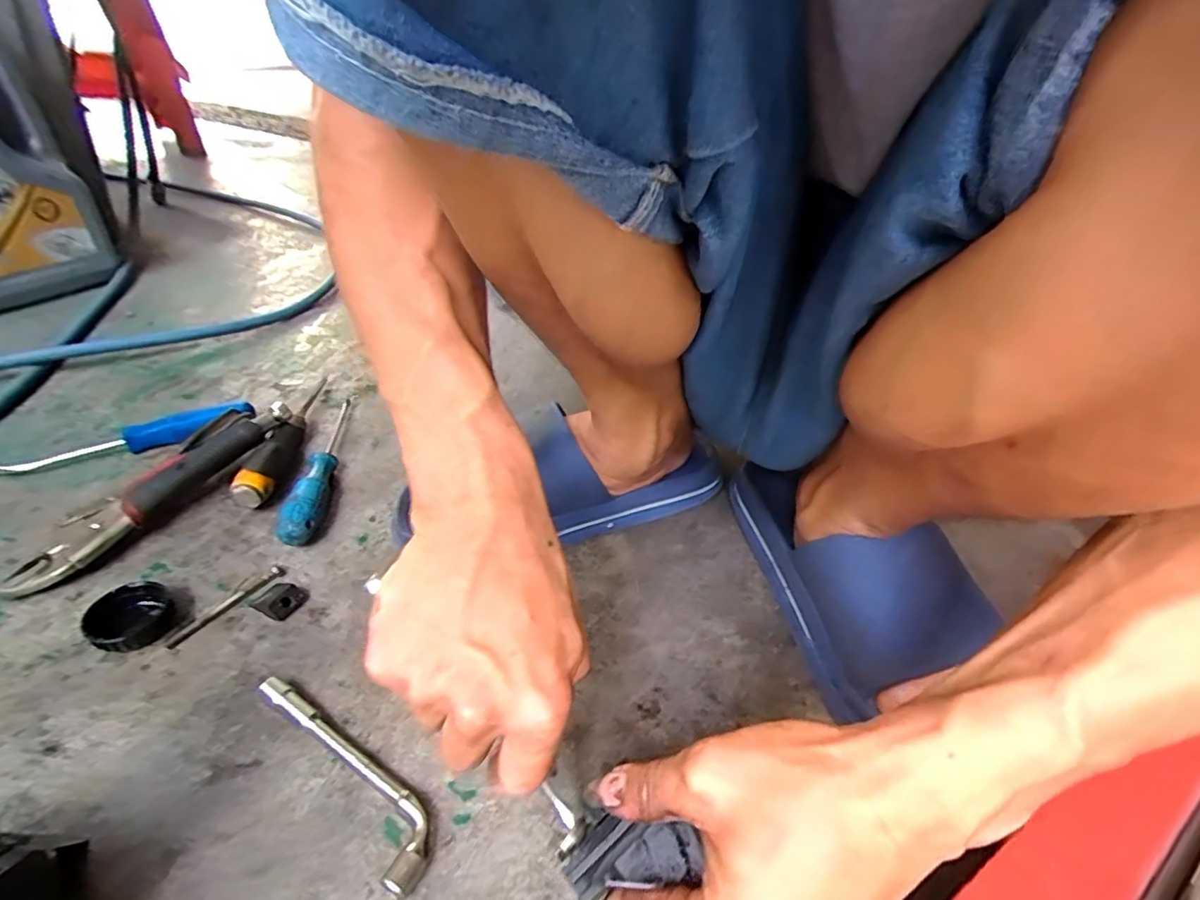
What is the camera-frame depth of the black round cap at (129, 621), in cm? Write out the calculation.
Edge pixels: (82, 616), (177, 616)
Physical size across the view ≈ 6.1 cm
Size in the image = 177 - 82 = 95 px
Focal length ≈ 560 px
Distance from the camera = focal length · physical size / size in the image = 560 · 6.1 / 95 = 36.0 cm
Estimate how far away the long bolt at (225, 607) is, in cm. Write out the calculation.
Edge pixels: (164, 646), (284, 567)
Physical size across the view ≈ 9.8 cm
Size in the image = √((284 - 164)² + (646 - 567)²) = 144 px
Distance from the camera = focal length · physical size / size in the image = 560 · 9.8 / 144 = 38.1 cm
